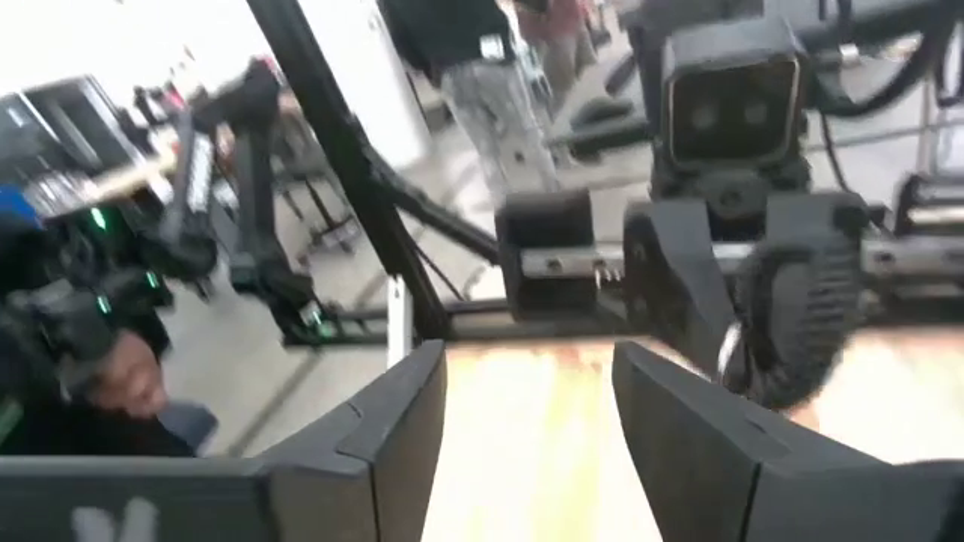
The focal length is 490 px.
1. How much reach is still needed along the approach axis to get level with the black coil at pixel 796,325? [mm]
17 mm
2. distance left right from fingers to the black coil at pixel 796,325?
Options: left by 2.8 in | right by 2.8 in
right by 2.8 in
